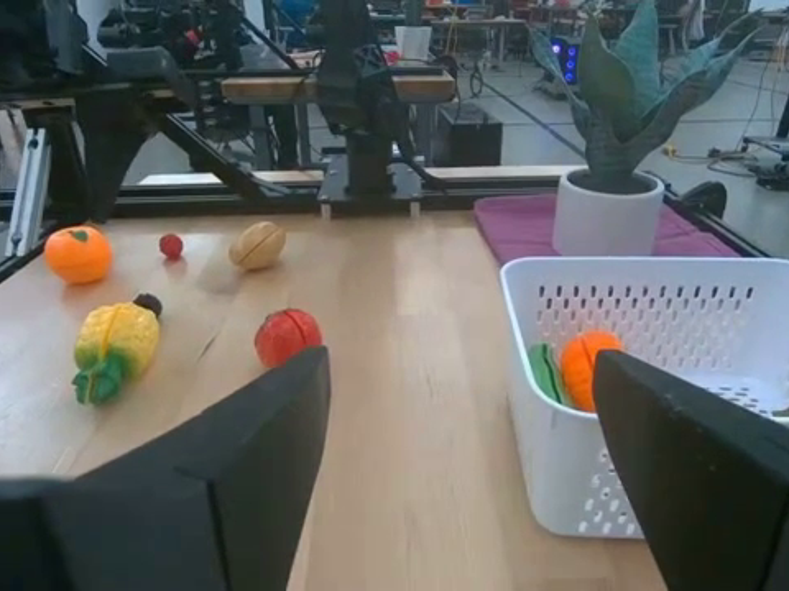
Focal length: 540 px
Can you confirm the pineapple lies to the right of the end effector?
No
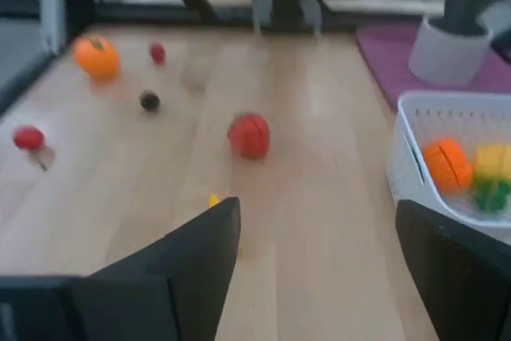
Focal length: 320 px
Can you confirm the red berry at pixel (29, 138) lies to the right of the end effector?
No
